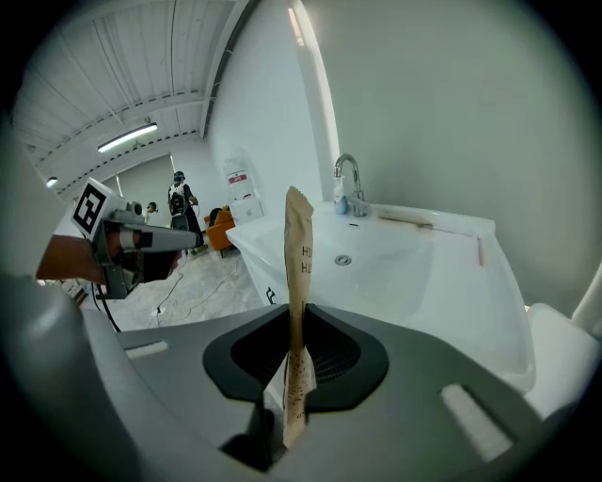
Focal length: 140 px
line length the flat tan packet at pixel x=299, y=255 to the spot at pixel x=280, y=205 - 114.8 centimeters.
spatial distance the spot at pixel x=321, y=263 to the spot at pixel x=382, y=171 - 54.1 centimeters.
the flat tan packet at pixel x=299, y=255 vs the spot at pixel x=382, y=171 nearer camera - The flat tan packet at pixel x=299, y=255.
